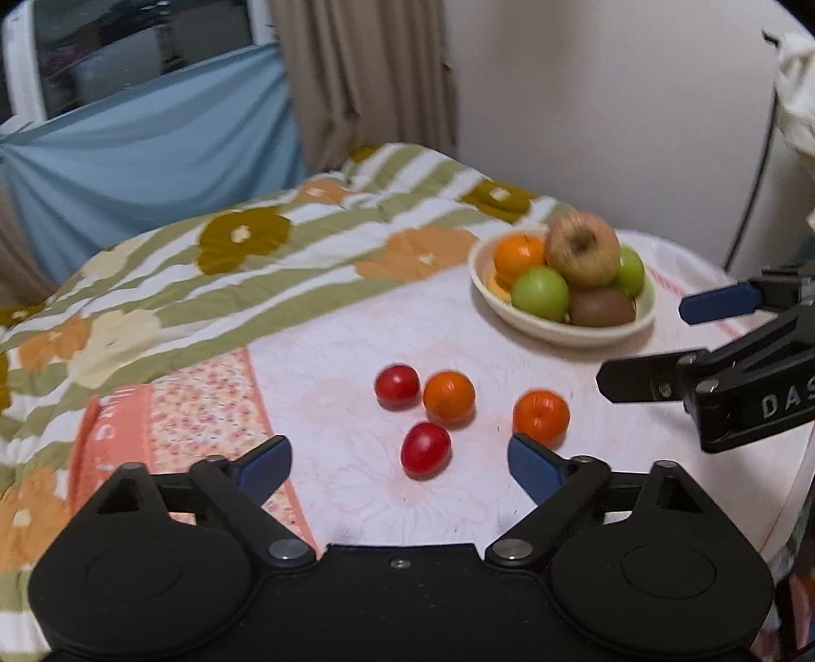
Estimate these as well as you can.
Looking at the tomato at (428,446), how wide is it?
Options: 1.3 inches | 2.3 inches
1.3 inches
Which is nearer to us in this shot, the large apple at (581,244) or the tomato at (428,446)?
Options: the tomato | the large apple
the tomato
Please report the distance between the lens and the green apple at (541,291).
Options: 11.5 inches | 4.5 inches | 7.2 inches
11.5 inches
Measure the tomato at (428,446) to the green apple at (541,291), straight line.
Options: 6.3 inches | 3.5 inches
6.3 inches
